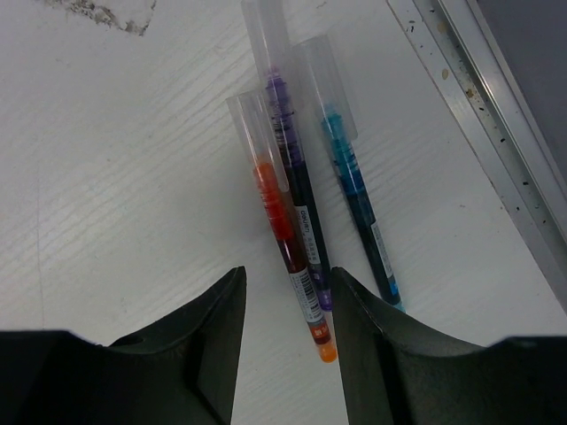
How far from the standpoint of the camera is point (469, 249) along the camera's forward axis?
0.176m

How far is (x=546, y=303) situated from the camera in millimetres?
191

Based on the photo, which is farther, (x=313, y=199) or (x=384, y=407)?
(x=313, y=199)

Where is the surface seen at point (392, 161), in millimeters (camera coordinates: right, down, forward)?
(46, -26, 158)

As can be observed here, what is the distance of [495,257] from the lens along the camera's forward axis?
0.179 metres

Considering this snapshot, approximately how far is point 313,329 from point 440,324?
73 mm

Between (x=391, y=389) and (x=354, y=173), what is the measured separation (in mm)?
105

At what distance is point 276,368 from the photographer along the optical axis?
0.197m

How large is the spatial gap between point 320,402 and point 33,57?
0.224 meters

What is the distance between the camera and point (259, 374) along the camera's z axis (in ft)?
0.648

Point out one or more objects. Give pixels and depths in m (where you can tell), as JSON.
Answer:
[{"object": "aluminium rail", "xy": [496, 98], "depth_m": 0.159}, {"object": "clear cap", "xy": [254, 124]}]

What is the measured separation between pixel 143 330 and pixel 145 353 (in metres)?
0.028

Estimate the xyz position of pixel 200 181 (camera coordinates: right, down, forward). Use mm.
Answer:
(-41, -17, 159)

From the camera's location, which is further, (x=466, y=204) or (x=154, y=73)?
(x=466, y=204)

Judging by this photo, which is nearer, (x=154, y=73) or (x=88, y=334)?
(x=154, y=73)

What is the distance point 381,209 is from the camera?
0.542 ft

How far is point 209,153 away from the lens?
0.509 ft

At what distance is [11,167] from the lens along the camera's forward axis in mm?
153
